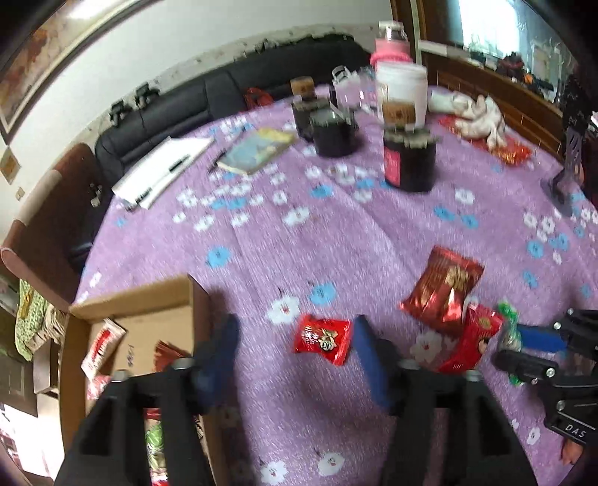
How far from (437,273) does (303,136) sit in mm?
269

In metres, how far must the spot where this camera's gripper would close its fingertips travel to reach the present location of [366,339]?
0.048

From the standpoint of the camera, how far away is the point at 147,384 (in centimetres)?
6.0

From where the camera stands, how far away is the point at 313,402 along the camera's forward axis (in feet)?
0.432

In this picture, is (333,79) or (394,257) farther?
(333,79)

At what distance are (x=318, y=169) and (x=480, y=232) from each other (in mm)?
199

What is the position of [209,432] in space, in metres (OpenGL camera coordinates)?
(-0.055, -0.113, -0.108)

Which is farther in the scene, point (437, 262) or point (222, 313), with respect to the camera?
point (222, 313)

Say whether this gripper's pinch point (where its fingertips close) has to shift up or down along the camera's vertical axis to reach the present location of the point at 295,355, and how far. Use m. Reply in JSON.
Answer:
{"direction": "down", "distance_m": 0.035}

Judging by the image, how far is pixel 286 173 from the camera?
27.6cm

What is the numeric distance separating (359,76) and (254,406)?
1.265m

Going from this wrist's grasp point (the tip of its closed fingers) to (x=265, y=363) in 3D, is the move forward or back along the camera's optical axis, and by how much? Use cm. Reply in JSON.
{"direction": "forward", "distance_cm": 2.2}

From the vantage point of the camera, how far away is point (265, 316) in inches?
6.84

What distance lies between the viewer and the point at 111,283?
0.225 m

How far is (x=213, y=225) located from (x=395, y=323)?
20.8 cm

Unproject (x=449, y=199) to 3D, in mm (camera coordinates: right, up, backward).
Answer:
(164, 62, -200)

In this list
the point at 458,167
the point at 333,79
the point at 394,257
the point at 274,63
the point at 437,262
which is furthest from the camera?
the point at 333,79

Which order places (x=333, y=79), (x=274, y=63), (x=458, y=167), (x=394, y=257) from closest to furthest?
(x=394, y=257), (x=458, y=167), (x=274, y=63), (x=333, y=79)

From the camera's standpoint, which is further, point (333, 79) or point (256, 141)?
point (333, 79)

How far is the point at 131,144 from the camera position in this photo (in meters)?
0.948

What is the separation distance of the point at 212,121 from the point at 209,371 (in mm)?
1297

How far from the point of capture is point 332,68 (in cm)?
98.1

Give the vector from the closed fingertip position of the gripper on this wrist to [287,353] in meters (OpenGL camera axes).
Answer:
(-0.006, -0.034, -0.024)

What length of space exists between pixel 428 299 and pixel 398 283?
0.032m

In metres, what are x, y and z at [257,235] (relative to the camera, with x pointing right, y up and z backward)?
(-0.037, 0.022, -0.222)

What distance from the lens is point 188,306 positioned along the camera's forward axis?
189 millimetres

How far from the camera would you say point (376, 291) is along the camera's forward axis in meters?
0.167
